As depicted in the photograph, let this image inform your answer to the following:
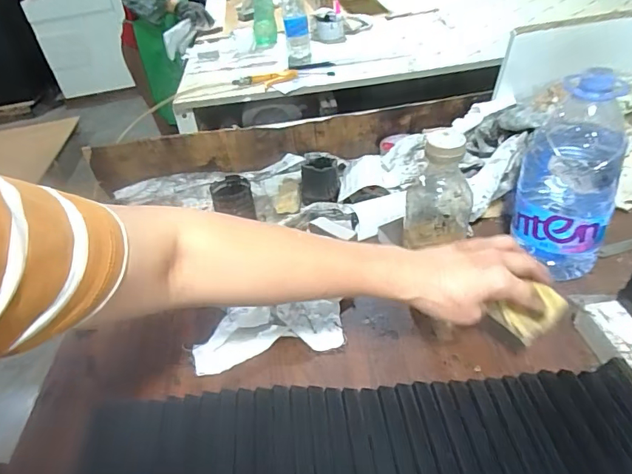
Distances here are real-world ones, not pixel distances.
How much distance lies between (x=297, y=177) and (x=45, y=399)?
0.514m

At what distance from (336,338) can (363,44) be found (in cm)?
110.1

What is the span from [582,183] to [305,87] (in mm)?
821

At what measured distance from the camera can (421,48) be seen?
1.313 meters

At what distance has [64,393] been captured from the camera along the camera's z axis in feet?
1.721

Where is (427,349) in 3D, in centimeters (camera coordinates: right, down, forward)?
(12.5, 12.7, 53.2)

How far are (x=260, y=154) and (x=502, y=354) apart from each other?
55.3cm

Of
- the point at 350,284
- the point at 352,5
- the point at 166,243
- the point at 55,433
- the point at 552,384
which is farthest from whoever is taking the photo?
the point at 352,5

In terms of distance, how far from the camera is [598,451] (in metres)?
0.400

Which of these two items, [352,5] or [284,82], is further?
[352,5]

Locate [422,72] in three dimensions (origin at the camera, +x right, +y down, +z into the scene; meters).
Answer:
(0.272, -0.422, 1.188)

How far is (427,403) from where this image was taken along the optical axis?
444 mm

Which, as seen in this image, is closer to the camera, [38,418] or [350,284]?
[350,284]

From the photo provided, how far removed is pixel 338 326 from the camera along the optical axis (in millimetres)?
565

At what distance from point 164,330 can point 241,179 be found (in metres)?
0.284

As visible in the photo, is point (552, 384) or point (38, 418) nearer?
point (552, 384)

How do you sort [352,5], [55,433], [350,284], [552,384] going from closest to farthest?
1. [350,284]
2. [552,384]
3. [55,433]
4. [352,5]

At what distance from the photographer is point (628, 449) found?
0.397 m

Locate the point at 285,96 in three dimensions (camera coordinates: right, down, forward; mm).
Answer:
(-82, -370, 1214)

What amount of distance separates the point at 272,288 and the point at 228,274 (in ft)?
0.140

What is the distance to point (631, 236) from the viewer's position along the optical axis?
2.103ft

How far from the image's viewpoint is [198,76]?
1358mm

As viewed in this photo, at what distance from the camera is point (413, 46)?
131.8cm
